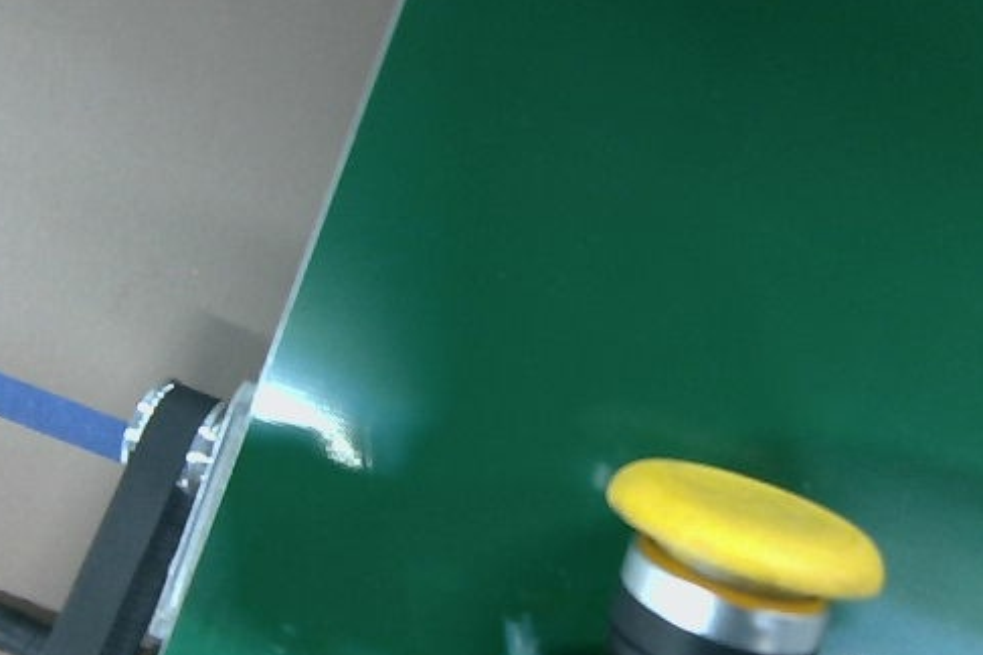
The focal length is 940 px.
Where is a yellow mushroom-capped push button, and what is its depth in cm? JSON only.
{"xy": [745, 534], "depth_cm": 12.0}
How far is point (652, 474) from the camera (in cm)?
13.6
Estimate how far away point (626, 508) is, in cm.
13.1
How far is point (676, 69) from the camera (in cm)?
14.5
